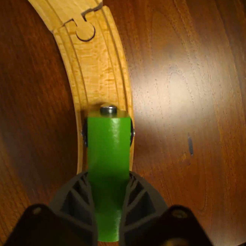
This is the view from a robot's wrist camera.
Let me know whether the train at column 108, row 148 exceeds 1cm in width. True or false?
True

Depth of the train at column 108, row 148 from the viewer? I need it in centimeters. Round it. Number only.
10

